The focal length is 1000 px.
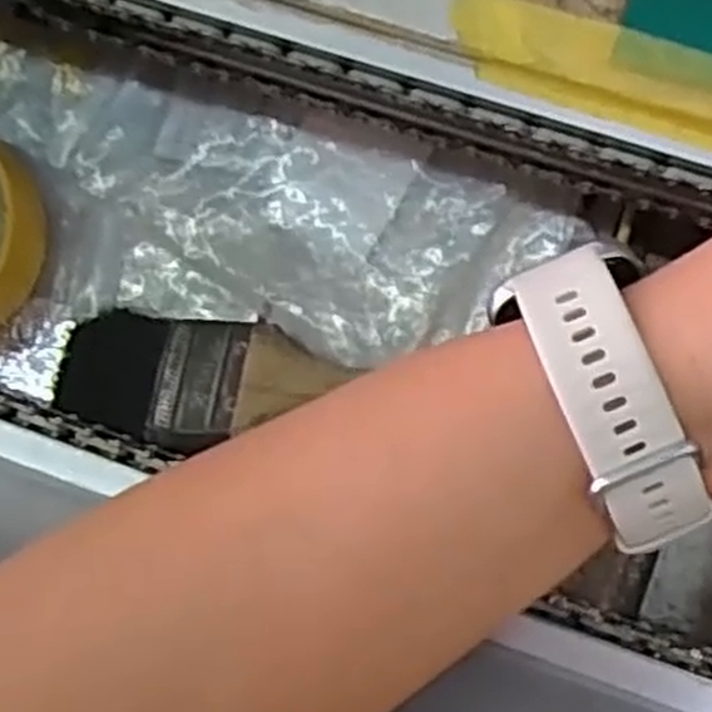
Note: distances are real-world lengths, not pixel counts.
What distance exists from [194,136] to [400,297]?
0.107 meters

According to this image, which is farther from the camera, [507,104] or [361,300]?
[361,300]

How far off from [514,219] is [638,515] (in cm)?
17.6

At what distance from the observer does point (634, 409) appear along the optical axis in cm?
19.5

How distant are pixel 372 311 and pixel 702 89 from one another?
13.8 cm

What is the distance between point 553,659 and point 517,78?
15.8cm

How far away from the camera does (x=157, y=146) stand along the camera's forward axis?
1.288 ft

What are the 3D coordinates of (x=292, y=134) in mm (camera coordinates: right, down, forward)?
(-23, -82, 377)

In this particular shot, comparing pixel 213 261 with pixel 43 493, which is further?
pixel 213 261

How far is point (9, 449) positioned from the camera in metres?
0.288

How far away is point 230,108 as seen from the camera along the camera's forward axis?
386 mm

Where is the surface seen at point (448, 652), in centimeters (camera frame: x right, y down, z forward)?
(2.1, 6.7, 22.3)

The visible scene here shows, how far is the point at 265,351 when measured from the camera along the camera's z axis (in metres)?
0.357

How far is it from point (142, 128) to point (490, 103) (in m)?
0.165

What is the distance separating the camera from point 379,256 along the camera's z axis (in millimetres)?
360

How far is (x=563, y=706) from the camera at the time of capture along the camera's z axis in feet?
0.833

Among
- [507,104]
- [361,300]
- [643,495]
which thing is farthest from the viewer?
[361,300]

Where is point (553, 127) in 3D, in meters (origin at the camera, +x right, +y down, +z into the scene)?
(0.056, -0.064, 0.281)

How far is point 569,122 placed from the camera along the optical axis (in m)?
0.278

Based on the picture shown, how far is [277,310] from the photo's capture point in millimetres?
376

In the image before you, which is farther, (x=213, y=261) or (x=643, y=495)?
(x=213, y=261)

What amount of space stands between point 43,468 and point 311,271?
0.408 ft

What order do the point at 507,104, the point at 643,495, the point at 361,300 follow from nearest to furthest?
the point at 643,495
the point at 507,104
the point at 361,300
